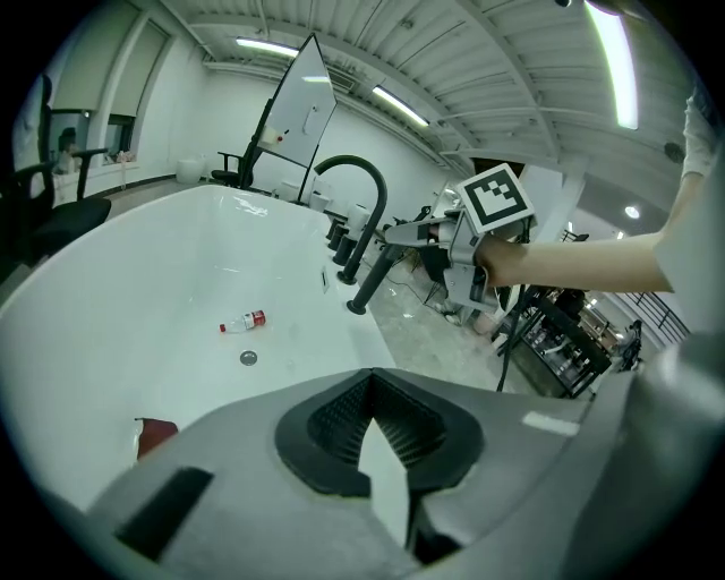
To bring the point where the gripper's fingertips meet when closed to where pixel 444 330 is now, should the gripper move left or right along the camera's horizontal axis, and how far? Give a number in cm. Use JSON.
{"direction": "right", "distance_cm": 80.2}

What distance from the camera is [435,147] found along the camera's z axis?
348.7cm

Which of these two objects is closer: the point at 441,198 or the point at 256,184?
the point at 256,184

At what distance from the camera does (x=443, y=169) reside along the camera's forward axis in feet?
13.34

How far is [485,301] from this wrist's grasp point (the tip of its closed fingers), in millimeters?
165

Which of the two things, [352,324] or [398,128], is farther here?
[398,128]

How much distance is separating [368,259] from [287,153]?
1.64 m

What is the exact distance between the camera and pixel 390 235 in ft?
0.83

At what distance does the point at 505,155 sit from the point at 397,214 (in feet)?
9.71

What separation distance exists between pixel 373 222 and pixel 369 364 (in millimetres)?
324

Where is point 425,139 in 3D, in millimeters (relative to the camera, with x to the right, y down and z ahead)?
(1439, -3662, 3358)

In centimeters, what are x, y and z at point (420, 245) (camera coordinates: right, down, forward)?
(7.4, -5.8, 22.7)

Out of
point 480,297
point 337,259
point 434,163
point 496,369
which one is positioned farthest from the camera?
point 434,163

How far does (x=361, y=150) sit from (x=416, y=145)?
1382 millimetres

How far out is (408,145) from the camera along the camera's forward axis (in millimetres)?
3483

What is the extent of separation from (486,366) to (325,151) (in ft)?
15.20

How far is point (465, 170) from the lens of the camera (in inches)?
142.70

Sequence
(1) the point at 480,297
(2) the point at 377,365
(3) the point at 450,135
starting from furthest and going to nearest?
(3) the point at 450,135 → (2) the point at 377,365 → (1) the point at 480,297

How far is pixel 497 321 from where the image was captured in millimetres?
1946

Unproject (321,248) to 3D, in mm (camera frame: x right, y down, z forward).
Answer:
(-161, -134, 576)

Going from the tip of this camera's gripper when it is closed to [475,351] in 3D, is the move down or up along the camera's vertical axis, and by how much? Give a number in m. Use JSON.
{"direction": "down", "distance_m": 0.628}

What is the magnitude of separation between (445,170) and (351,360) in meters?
5.65

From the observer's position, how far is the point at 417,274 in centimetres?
286.8

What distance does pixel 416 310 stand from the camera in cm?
176.5

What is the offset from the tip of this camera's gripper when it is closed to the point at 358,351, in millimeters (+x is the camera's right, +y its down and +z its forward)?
(-22, 53, 161)

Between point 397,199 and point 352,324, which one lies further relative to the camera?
point 397,199

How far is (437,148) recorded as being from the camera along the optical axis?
348.5 cm
